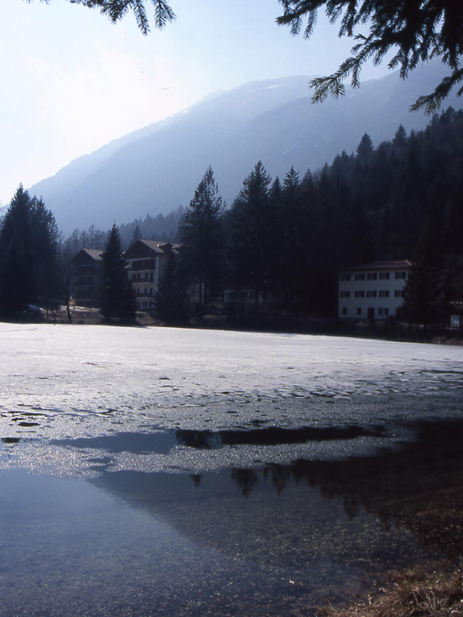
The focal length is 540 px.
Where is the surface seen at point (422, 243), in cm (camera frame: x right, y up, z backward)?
(2256, 770, -6347)

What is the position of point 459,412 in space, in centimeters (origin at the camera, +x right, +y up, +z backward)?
(400, -182, -943)

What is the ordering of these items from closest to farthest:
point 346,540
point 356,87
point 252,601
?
point 252,601 → point 346,540 → point 356,87

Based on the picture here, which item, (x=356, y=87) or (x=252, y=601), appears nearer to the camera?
(x=252, y=601)

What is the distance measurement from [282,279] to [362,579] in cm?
7469

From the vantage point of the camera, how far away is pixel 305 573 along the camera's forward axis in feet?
10.8

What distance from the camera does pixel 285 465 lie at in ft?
19.0

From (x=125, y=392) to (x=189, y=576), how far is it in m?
7.70

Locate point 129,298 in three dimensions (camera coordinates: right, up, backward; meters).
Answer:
(-14.76, 1.50, -77.56)

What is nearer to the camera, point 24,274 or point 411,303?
point 411,303

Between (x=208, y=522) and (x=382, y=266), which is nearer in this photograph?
(x=208, y=522)

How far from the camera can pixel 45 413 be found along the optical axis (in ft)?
27.2

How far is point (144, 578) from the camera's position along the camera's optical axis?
3168 millimetres

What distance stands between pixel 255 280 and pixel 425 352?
4875 cm

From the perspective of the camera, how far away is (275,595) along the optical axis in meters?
3.01

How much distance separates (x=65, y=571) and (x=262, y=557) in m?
1.23

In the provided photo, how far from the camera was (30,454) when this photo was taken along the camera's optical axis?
5840 mm

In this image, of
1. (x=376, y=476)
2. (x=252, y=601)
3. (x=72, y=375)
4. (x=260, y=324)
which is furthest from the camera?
(x=260, y=324)

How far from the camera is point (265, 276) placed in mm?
77875

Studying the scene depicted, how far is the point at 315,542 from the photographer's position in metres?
3.74

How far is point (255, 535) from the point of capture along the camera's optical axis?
12.5ft

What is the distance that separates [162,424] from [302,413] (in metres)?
2.48

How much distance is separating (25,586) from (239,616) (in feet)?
4.04
